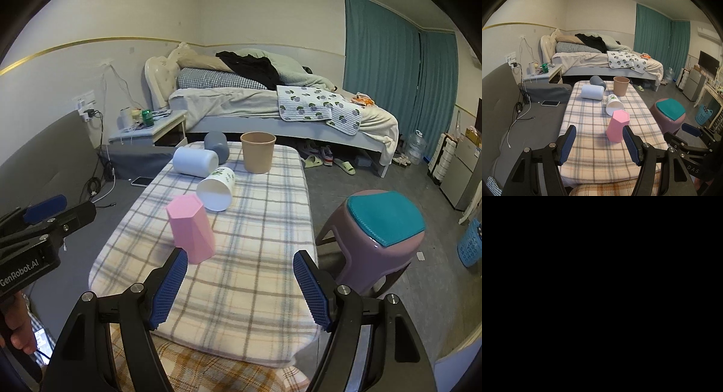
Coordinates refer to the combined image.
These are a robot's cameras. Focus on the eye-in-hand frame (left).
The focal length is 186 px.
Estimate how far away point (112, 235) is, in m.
0.32
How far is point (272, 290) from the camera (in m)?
0.25
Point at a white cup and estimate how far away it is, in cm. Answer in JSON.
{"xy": [196, 163], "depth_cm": 43.0}
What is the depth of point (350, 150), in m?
1.61
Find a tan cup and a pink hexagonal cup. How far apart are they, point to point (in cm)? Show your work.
Tan cup: at (257, 151), depth ≈ 43.8 cm
Pink hexagonal cup: at (191, 228), depth ≈ 24.0 cm
Gap in the image plane ≈ 19.0 cm
Depth gap = 43.8 − 24.0 = 19.8 cm
Distance = √(gap in the image plane² + depth gap²) = √(19.0² + 19.8²) = 27.4 cm
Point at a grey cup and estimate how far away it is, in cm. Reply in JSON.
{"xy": [216, 147], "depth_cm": 48.1}
